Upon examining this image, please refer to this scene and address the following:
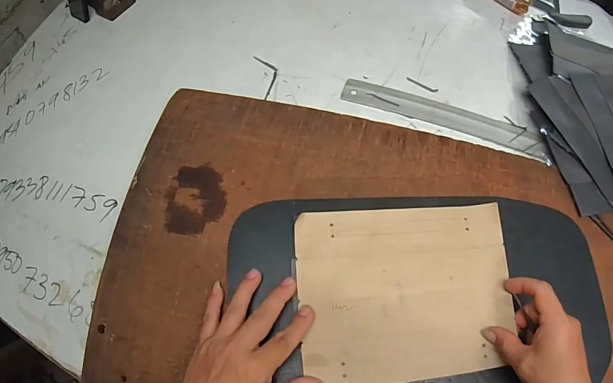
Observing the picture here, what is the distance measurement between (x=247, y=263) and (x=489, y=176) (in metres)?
0.291

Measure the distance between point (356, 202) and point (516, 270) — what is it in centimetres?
18.8

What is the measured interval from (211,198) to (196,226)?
1.31 inches

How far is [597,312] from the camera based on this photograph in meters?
0.346

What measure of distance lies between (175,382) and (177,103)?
323 mm

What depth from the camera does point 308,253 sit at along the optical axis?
38.3cm

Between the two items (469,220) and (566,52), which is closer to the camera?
(469,220)

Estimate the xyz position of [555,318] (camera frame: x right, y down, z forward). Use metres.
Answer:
(0.216, 0.112, 0.280)

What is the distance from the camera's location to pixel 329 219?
0.394 m

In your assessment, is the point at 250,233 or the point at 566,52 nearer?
the point at 250,233

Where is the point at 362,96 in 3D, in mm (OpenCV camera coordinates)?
(69, -123, 494)

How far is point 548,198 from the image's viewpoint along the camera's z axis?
0.409 metres

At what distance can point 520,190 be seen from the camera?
416 millimetres

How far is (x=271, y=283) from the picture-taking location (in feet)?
1.227

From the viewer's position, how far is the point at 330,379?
333 mm

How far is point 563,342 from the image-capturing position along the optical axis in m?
0.265

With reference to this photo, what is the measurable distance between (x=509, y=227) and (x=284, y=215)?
25.0 centimetres

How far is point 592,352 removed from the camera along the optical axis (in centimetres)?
32.2

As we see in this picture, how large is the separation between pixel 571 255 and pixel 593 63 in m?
0.351

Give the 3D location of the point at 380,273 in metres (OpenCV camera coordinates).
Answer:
(0.071, 0.080, 0.371)
